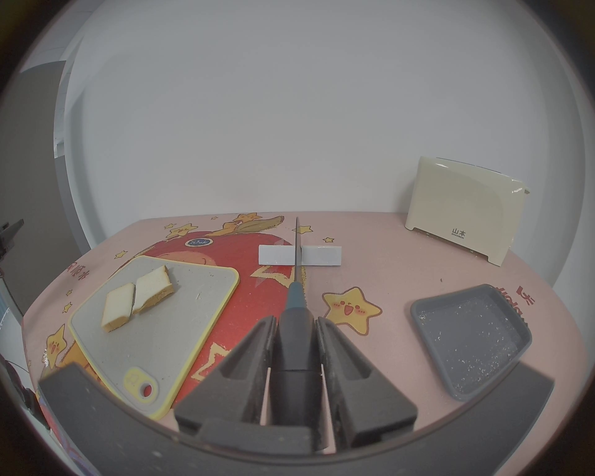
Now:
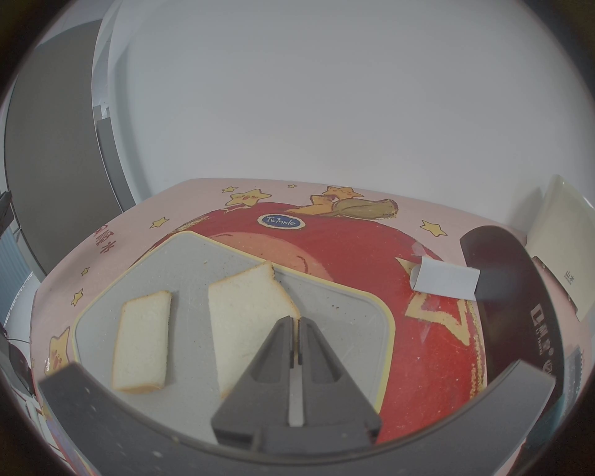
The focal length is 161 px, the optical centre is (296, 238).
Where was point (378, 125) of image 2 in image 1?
[317, 97]
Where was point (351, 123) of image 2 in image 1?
[292, 95]
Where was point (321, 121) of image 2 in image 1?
[266, 94]
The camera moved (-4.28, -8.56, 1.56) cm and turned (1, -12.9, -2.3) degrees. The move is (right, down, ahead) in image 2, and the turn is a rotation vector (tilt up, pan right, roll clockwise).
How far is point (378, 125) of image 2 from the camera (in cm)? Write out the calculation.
In image 1: (317, 97)
Lens distortion: too large to triangulate
Estimated depth ≈ 26.9 cm
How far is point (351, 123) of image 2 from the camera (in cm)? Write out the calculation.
In image 1: (292, 95)
Lens distortion: too large to triangulate
Estimated depth ≈ 28.4 cm
